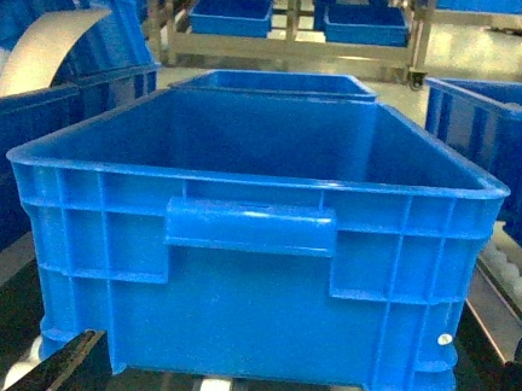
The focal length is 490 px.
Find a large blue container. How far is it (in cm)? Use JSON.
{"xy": [242, 233], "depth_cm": 29.3}
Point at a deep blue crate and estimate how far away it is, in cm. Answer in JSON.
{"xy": [479, 117], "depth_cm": 80.4}
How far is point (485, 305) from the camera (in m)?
0.462
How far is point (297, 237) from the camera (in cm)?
29.5
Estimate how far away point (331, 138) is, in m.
0.713
